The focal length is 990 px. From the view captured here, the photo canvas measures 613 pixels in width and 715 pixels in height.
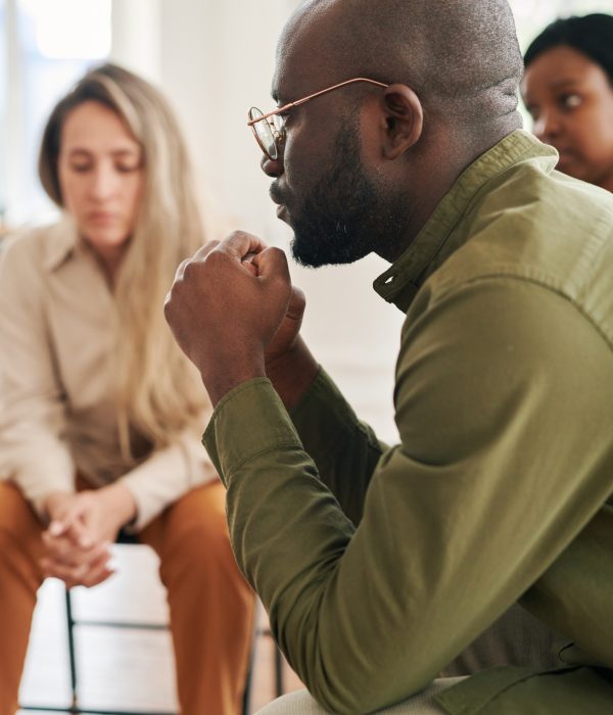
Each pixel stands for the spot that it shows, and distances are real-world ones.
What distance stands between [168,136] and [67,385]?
0.55 m

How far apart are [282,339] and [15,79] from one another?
3047mm

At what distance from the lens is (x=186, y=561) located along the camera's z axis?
1.75m

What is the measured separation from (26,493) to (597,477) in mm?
1349

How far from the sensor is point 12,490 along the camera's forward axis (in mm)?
1888

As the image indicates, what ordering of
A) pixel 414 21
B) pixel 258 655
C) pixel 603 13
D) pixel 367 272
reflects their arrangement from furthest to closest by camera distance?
pixel 367 272, pixel 258 655, pixel 603 13, pixel 414 21

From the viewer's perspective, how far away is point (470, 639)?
784 millimetres

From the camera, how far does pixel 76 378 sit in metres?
2.02

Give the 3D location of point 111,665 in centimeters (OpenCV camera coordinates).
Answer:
(-44, 70, 225)

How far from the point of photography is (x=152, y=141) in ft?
6.63

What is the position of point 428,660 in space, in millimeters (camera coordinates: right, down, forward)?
(94, 234, 768)

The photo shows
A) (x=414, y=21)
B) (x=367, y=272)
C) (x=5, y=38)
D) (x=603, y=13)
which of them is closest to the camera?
(x=414, y=21)

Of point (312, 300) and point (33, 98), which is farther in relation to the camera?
point (33, 98)

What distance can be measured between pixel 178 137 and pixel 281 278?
3.76 ft

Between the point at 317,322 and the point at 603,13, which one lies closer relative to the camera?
the point at 603,13

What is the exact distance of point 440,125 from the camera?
94 centimetres

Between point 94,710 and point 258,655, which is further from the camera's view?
point 258,655

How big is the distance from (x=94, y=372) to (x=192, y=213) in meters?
0.38

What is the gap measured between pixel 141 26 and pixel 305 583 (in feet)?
9.12

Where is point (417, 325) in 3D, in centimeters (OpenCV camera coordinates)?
(9, -3, 81)

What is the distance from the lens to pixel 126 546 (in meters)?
3.10

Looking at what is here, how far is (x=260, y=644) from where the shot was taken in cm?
241

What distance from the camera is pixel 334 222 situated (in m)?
1.01
